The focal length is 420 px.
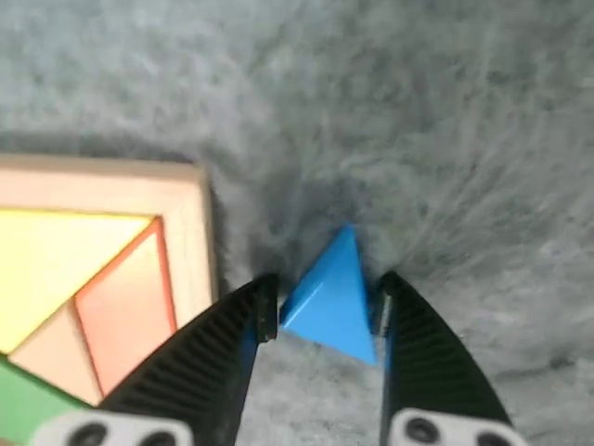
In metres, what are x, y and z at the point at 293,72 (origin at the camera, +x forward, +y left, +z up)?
(0.080, 0.002, 0.029)

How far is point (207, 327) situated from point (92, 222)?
0.116 ft

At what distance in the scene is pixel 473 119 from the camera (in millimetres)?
85

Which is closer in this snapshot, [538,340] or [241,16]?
[241,16]

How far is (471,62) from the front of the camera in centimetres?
7.9

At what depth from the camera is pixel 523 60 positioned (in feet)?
0.258

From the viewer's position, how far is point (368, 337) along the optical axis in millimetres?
112

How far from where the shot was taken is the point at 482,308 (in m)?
0.113

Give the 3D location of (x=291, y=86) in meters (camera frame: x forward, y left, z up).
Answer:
(0.082, 0.003, 0.027)

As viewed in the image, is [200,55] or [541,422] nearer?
[200,55]

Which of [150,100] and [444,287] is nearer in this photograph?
[150,100]

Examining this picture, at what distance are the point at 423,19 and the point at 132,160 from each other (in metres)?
0.065

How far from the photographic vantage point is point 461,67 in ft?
0.260

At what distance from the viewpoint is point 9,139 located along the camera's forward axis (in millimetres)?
89

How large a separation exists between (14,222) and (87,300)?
0.025 metres

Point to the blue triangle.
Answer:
[329, 301]

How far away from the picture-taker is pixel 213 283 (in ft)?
0.351

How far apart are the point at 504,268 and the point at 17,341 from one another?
0.433 feet
